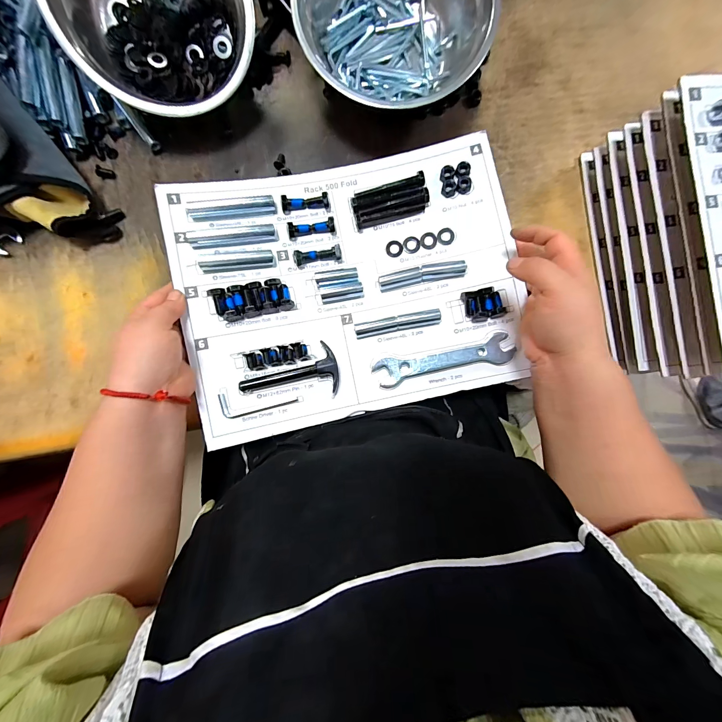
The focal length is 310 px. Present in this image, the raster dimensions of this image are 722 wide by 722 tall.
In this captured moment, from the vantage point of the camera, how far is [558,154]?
0.405m

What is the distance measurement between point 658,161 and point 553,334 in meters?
0.249

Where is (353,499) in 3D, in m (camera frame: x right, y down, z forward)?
(-0.005, 0.089, 0.197)

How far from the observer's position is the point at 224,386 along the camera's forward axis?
32.1cm

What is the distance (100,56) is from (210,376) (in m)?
0.358

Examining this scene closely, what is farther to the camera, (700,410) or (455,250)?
(700,410)

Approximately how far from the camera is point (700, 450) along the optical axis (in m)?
1.194

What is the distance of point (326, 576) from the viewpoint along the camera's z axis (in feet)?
0.526

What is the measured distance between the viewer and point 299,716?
0.380 feet

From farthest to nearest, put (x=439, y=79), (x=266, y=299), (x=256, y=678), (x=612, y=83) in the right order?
(x=612, y=83), (x=439, y=79), (x=266, y=299), (x=256, y=678)

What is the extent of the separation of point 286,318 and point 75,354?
0.253 metres

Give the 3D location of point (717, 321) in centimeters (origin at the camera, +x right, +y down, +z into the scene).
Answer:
(32.8, -3.6, 28.2)

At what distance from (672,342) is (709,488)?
1.466 metres

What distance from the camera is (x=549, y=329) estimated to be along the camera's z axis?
0.257 meters

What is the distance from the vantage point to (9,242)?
1.173 feet

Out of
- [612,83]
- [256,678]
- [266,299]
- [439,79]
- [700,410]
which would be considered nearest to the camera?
[256,678]

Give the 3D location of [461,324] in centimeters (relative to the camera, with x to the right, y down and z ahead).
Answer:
(11.3, -4.2, 34.7)

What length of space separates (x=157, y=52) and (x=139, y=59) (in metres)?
0.021

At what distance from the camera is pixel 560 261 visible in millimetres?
277

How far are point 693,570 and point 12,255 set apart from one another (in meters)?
0.672

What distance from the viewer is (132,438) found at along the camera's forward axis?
0.838 ft

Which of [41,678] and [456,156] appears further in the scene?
[456,156]

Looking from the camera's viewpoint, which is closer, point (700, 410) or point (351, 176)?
point (351, 176)
